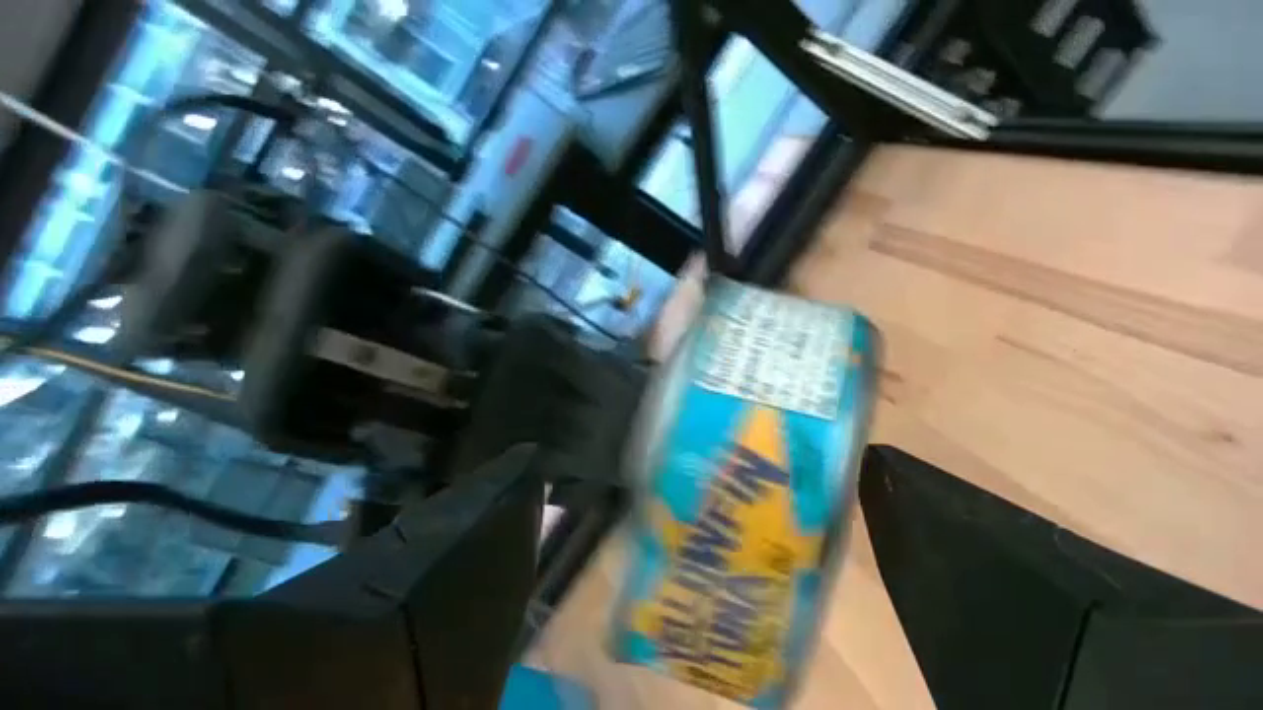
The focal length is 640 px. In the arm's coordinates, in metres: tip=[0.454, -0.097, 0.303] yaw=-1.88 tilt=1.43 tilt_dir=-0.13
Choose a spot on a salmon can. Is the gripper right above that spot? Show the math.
Salmon can: pixel (756, 407)
Spot straight below the gripper: (696, 475)
Offset right in the image ~ 0.016 m
Offset up in the image ~ 0.001 m
Image right, in the arm's axes = (cos(yaw), sin(yaw)) = (cos(-1.88), sin(-1.88)) = (-0.304, -0.953)
Image up, in the arm's axes = (-sin(yaw), cos(yaw)) = (0.953, -0.304)
Move = offset right * image right + offset up * image up = 0.016 * (-0.304, -0.953) + 0.001 * (0.953, -0.304) = (-0.004, -0.016) m
Goal = tip + move = (0.454, -0.097) + (-0.004, -0.016) = (0.450, -0.113) m
Length of the move = sqrt((-0.004)**2 + (-0.016)**2) = 0.016 m
Lined up (within 0.02 m)? 0.016 < 0.02, so yes
